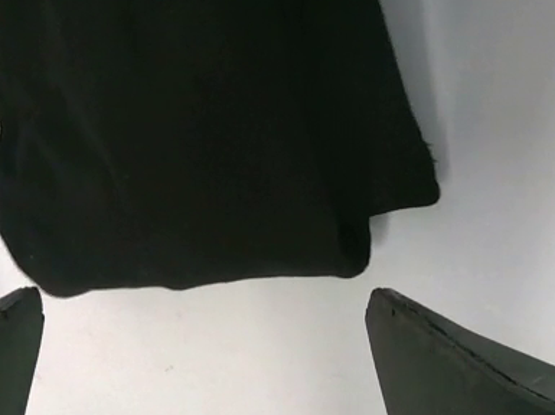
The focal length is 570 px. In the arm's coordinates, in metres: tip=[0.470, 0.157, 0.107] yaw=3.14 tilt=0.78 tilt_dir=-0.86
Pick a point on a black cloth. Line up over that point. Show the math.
Black cloth: at (180, 45)
Spot straight below the gripper: (285, 247)
Gap right in the image ≈ -0.027 m
Gap up in the image ≈ 0.064 m
Image right, in the arm's axes = (cos(yaw), sin(yaw)) = (cos(3.14), sin(3.14)) = (-1.000, 0.002)
Image up, in the arm's axes = (-sin(yaw), cos(yaw)) = (-0.002, -1.000)
Move = gap right × image right + gap up × image up = -0.027 × (-1.000, 0.002) + 0.064 × (-0.002, -1.000) = (0.027, -0.064) m
New position = tip + move = (0.470, 0.157) + (0.027, -0.064) = (0.497, 0.093) m
Length of the move = √(0.027² + (-0.064)²) = 0.069 m
Lined up already (within 0.02 m)? 0.069 ≥ 0.02, so no
